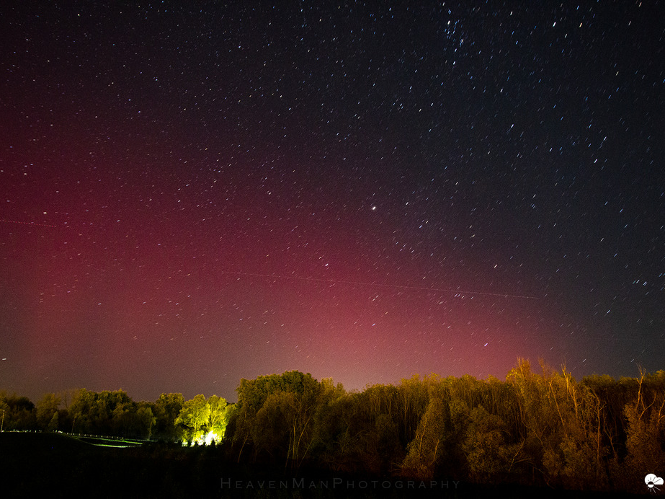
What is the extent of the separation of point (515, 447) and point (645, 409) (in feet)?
32.0

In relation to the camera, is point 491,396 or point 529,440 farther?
point 491,396

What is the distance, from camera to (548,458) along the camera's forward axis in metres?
30.6

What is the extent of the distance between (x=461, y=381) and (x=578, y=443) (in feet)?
103

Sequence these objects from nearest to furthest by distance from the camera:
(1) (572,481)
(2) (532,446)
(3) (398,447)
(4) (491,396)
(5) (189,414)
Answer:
(1) (572,481) < (2) (532,446) < (3) (398,447) < (4) (491,396) < (5) (189,414)

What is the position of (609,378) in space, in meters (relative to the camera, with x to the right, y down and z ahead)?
(39.77, 18.64, 57.24)

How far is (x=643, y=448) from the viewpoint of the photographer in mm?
28324

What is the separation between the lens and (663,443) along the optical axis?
38.2 meters

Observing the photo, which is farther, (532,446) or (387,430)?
(387,430)

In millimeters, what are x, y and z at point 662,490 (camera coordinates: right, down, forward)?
(22256, 16297, 26880)

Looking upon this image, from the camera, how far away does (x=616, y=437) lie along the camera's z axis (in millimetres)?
39456

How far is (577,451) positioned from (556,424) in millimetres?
5593

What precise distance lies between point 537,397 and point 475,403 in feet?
41.1

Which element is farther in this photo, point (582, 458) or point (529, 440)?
point (529, 440)

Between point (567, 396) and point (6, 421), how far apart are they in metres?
92.0

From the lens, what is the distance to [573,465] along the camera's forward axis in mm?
29303

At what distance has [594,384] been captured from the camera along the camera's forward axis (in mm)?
53231

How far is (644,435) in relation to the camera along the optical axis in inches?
1115

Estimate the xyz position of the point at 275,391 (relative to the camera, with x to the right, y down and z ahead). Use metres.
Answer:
(-6.95, 17.54, 49.42)

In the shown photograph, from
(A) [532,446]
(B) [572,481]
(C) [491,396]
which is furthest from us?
(C) [491,396]

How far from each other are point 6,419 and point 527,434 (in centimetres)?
8794

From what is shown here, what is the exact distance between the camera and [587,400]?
108 ft

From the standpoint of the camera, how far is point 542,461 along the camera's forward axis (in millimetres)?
31081
